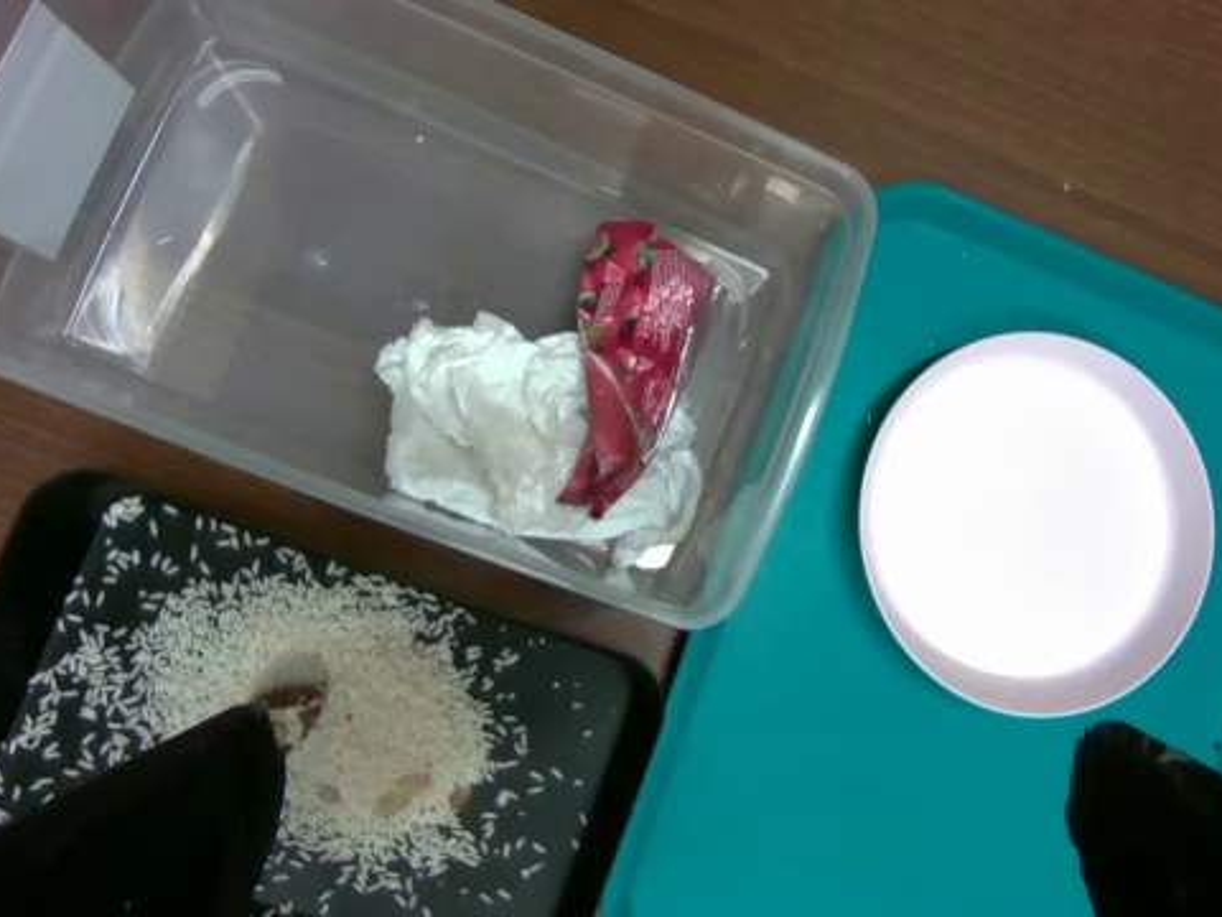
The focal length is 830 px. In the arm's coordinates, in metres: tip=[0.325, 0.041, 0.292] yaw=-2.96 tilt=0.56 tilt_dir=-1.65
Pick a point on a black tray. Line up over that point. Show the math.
Black tray: pixel (571, 678)
Where the gripper would land: (581, 597)
Error right in the image: about -0.001 m
Error up in the image: about -0.043 m
Image right, in the arm's axes = (cos(yaw), sin(yaw)) = (cos(-2.96), sin(-2.96)) = (-0.984, -0.181)
Image up, in the arm's axes = (-sin(yaw), cos(yaw)) = (0.181, -0.984)
Move = error right * image right + error up * image up = -0.001 * (-0.984, -0.181) + (-0.043) * (0.181, -0.984) = (-0.007, 0.042) m
Target = tip + move = (0.325, 0.041) + (-0.007, 0.042) = (0.318, 0.083) m
Length of the move = sqrt((-0.007)^2 + 0.042^2) = 0.043 m
Lined up before the move (within 0.02 m)? 0.043 >= 0.02, so no
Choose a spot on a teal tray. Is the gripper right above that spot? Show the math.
Teal tray: pixel (849, 798)
Where the gripper would land: (581, 597)
Error right in the image: about 0.133 m
Error up in the image: about -0.102 m
Image right, in the arm's axes = (cos(yaw), sin(yaw)) = (cos(-2.96), sin(-2.96)) = (-0.984, -0.181)
Image up, in the arm's axes = (-sin(yaw), cos(yaw)) = (0.181, -0.984)
Move = error right * image right + error up * image up = 0.133 * (-0.984, -0.181) + (-0.102) * (0.181, -0.984) = (-0.149, 0.076) m
Target = tip + move = (0.325, 0.041) + (-0.149, 0.076) = (0.176, 0.117) m
Length of the move = sqrt((-0.149)^2 + 0.076^2) = 0.167 m
Lined up (within 0.02 m)? 0.167 >= 0.02, so no
